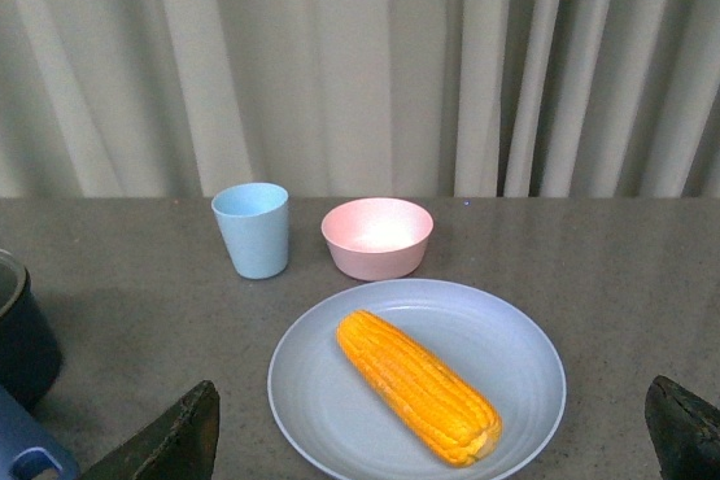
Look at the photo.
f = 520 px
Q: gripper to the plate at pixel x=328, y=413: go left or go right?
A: left
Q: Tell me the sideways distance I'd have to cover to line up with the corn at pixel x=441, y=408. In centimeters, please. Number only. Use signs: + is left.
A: -2.6
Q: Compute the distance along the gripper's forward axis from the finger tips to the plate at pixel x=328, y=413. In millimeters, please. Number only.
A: 207
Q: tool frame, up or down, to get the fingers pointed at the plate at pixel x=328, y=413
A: down
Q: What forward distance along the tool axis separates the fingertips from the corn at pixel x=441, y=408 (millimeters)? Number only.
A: 175
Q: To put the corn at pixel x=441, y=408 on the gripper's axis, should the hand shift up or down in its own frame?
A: down
